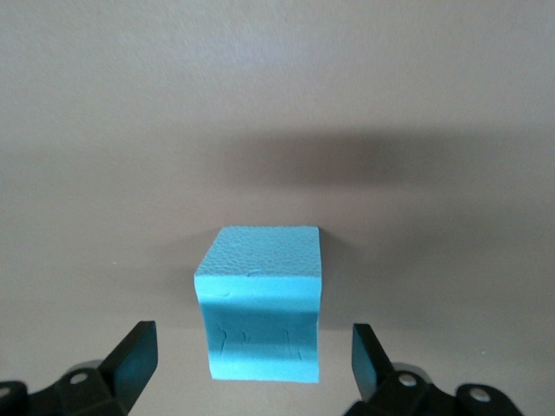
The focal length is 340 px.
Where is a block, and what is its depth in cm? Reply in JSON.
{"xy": [258, 275], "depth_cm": 16.1}
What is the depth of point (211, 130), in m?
0.20
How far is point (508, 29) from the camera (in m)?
0.17
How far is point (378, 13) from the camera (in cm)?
16.9
